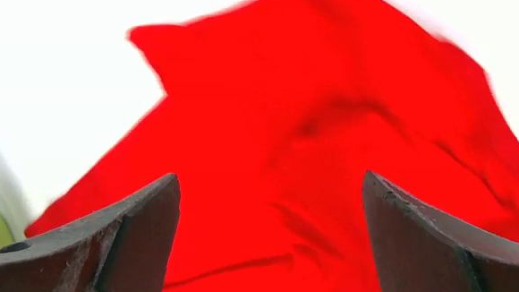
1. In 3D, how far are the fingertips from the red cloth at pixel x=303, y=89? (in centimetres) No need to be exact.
20 cm
